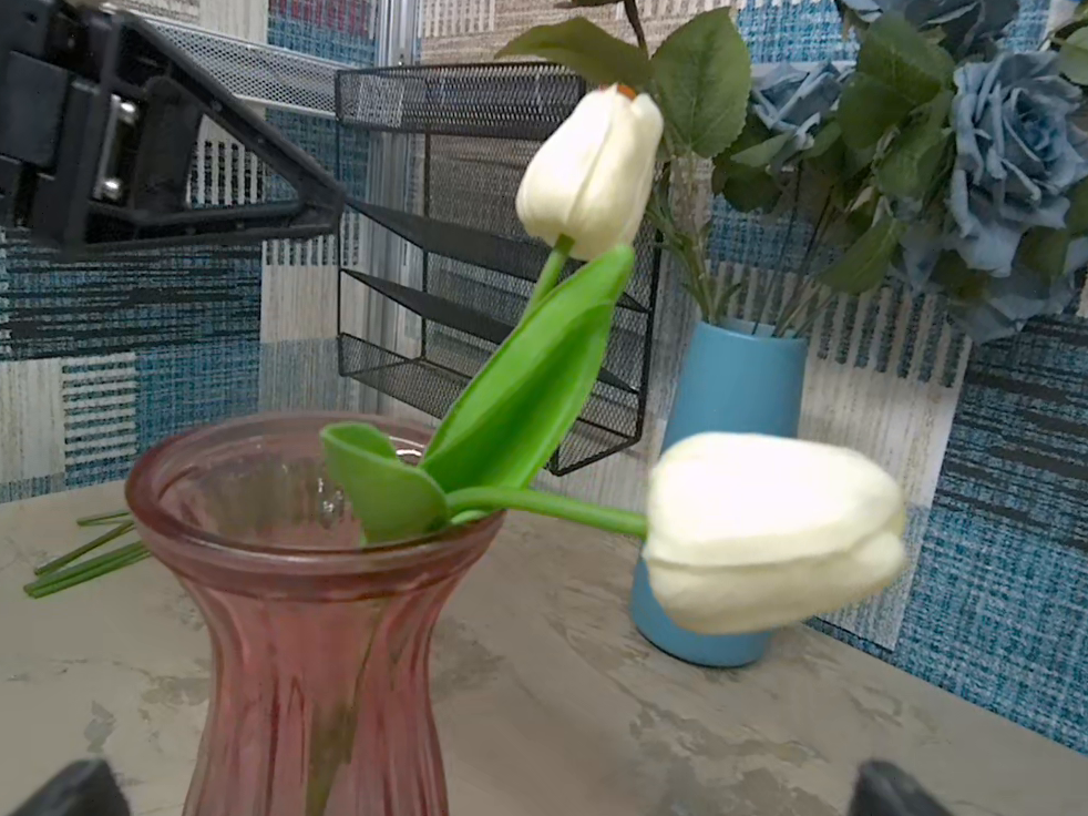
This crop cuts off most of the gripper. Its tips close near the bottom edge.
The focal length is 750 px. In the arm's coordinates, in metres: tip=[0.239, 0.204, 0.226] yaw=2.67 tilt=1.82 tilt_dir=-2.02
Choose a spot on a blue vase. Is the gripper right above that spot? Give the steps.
Blue vase: pixel (740, 384)
Where the gripper would land: below the picture
Offset right in the picture ≈ 0.173 m
Offset up in the picture ≈ 0.381 m
Picture right, in the arm's axes = (cos(yaw), sin(yaw)) = (cos(2.67), sin(2.67)) = (-0.891, 0.454)
Picture up, in the arm's axes = (-sin(yaw), cos(yaw)) = (-0.454, -0.891)
Move = offset right × picture right + offset up × picture up = 0.173 × (-0.891, 0.454) + 0.381 × (-0.454, -0.891) = (-0.327, -0.261) m
Target = tip + move = (0.239, 0.204) + (-0.327, -0.261) = (-0.088, -0.057) m
Distance to move = √((-0.327)² + (-0.261)²) = 0.418 m
Lined up (within 0.02 m)? 0.418 ≥ 0.02, so no
